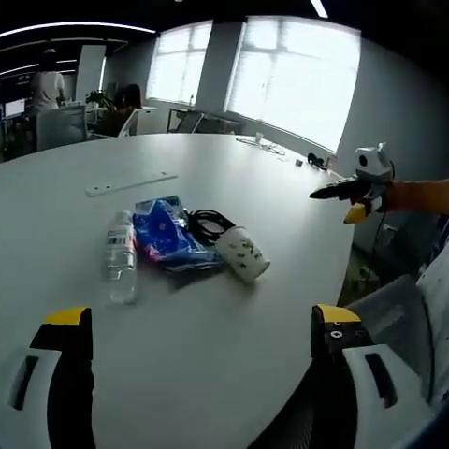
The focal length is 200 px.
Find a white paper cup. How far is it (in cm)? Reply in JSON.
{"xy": [235, 245], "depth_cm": 32.1}
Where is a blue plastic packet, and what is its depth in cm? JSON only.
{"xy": [164, 238], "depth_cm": 33.6}
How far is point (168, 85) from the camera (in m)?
3.368
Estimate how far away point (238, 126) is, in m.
2.518
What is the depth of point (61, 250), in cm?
29.3
